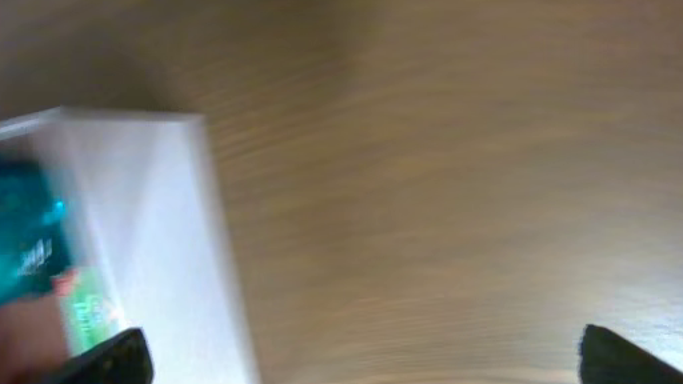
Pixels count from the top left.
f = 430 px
Depth reading at the surface at (x=503, y=275)?
Answer: It's about 22.2 cm away.
quick check: the surface at (x=47, y=7) or the surface at (x=295, y=32) closer to cam?
Answer: The surface at (x=295, y=32) is in front.
Please report the distance between the lens and the surface at (x=283, y=264).
Answer: Maybe 25.5 cm.
